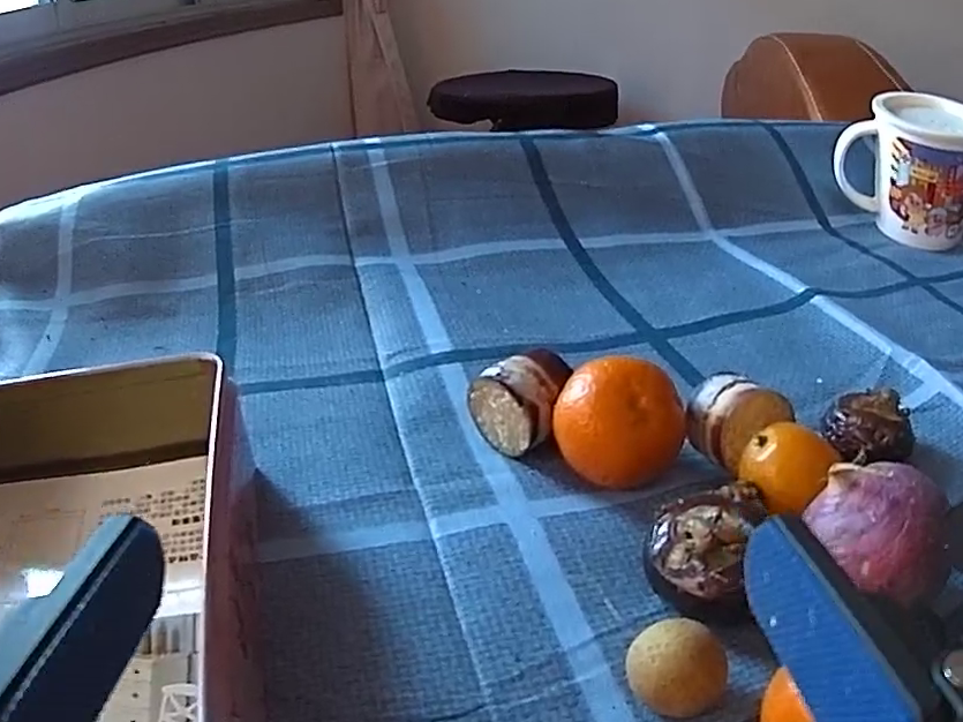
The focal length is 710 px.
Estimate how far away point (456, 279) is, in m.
0.393
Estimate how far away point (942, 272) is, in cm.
39.4
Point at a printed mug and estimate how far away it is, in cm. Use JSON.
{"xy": [930, 141], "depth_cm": 38.8}
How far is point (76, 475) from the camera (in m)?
0.251
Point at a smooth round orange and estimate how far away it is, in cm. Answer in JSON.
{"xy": [622, 406], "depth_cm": 22.8}
